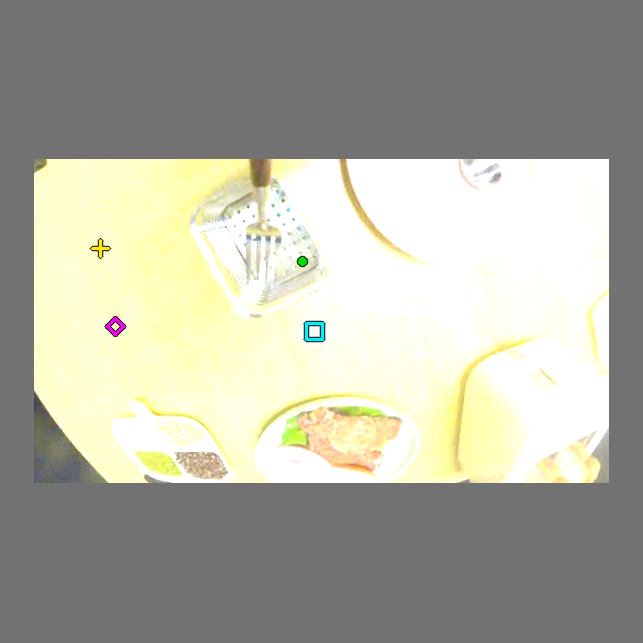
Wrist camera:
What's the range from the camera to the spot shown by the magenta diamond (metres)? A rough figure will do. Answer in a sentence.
Seen from the camera, the spot shown by the magenta diamond lies at a depth of 0.38 m.
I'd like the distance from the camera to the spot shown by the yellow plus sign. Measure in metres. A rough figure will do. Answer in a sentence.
The range from the camera to the spot shown by the yellow plus sign is 0.34 m.
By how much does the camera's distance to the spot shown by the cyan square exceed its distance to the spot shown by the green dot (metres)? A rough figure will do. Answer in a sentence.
The front-to-back separation from the spot shown by the green dot back to the spot shown by the cyan square is 0.06 m.
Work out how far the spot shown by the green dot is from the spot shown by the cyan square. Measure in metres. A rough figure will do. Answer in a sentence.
The vector from the spot shown by the green dot to the spot shown by the cyan square has a length of 0.10 m.
